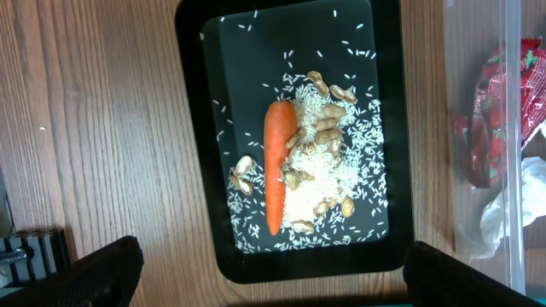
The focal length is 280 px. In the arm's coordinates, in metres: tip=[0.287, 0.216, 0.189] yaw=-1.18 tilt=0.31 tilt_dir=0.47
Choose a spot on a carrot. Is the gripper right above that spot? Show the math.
Carrot: pixel (277, 162)
Spot straight below the gripper: (278, 164)
Error right in the image ≈ -0.001 m
Error up in the image ≈ 0.001 m
Image right, in the arm's axes = (cos(yaw), sin(yaw)) = (cos(-1.18), sin(-1.18)) = (0.381, -0.925)
Image up, in the arm's axes = (-sin(yaw), cos(yaw)) = (0.925, 0.381)
Move = error right × image right + error up × image up = -0.001 × (0.381, -0.925) + 0.001 × (0.925, 0.381) = (0.001, 0.001) m
Goal = tip + move = (0.287, 0.216) + (0.001, 0.001) = (0.288, 0.217) m
Distance to move = √(0.001² + 0.001²) = 0.001 m
Lined up (within 0.02 m)? 0.001 < 0.02, so yes
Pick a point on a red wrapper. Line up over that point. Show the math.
Red wrapper: pixel (490, 128)
Spot straight below the gripper: (278, 164)
Error right in the image ≈ 0.178 m
Error up in the image ≈ 0.037 m
Image right, in the arm's axes = (cos(yaw), sin(yaw)) = (cos(-1.18), sin(-1.18)) = (0.381, -0.925)
Image up, in the arm's axes = (-sin(yaw), cos(yaw)) = (0.925, 0.381)
Move = error right × image right + error up × image up = 0.178 × (0.381, -0.925) + 0.037 × (0.925, 0.381) = (0.102, -0.151) m
Goal = tip + move = (0.287, 0.216) + (0.102, -0.151) = (0.389, 0.065) m
Distance to move = √(0.102² + (-0.151)²) = 0.182 m
Lined up already (within 0.02 m)? 0.182 ≥ 0.02, so no
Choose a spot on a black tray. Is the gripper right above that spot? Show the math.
Black tray: pixel (203, 128)
Spot straight below the gripper: (278, 164)
Error right in the image ≈ -0.075 m
Error up in the image ≈ 0.032 m
Image right, in the arm's axes = (cos(yaw), sin(yaw)) = (cos(-1.18), sin(-1.18)) = (0.381, -0.925)
Image up, in the arm's axes = (-sin(yaw), cos(yaw)) = (0.925, 0.381)
Move = error right × image right + error up × image up = -0.075 × (0.381, -0.925) + 0.032 × (0.925, 0.381) = (0.001, 0.082) m
Goal = tip + move = (0.287, 0.216) + (0.001, 0.082) = (0.288, 0.298) m
Distance to move = √(0.001² + 0.082²) = 0.082 m
Lined up (within 0.02 m)? 0.082 ≥ 0.02, so no
